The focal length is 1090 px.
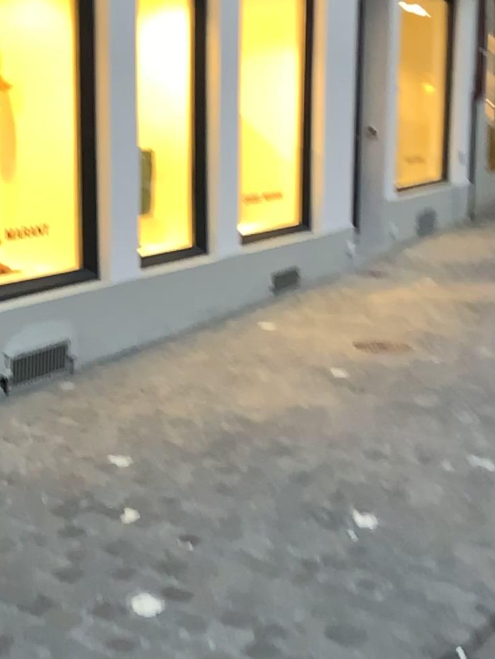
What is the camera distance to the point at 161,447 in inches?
169

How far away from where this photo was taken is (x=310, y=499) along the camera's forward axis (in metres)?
3.84

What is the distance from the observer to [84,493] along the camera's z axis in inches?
149

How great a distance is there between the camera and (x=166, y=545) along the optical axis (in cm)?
340

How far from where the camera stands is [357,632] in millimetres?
2918

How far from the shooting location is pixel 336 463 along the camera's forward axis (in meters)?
4.21

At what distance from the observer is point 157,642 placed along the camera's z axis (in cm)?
280

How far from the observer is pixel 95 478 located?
3.94 meters
